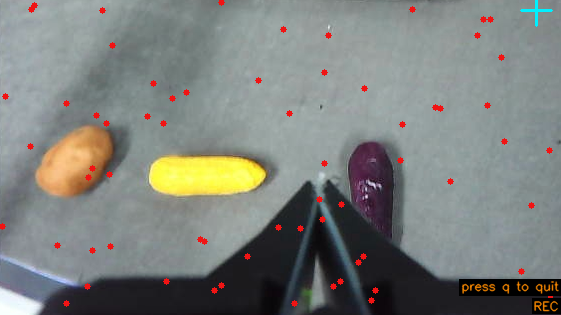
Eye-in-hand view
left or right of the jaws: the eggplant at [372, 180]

Right.

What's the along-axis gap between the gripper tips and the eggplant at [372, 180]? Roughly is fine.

About 25cm.

